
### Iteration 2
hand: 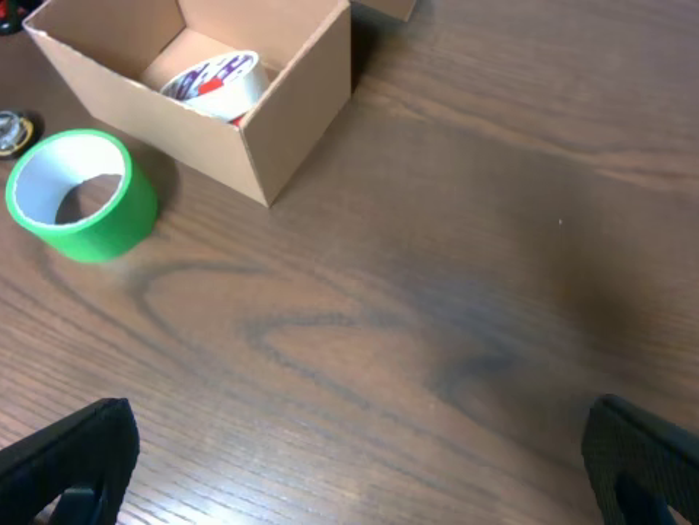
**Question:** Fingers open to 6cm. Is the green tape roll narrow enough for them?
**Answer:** no

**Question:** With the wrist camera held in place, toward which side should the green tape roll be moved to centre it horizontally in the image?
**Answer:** right

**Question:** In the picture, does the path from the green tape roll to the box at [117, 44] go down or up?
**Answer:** up


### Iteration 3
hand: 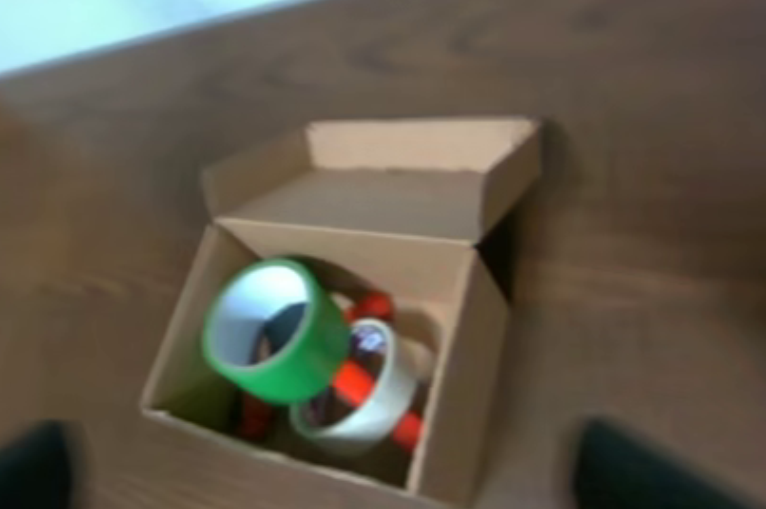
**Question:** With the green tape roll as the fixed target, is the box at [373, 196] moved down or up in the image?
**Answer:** down

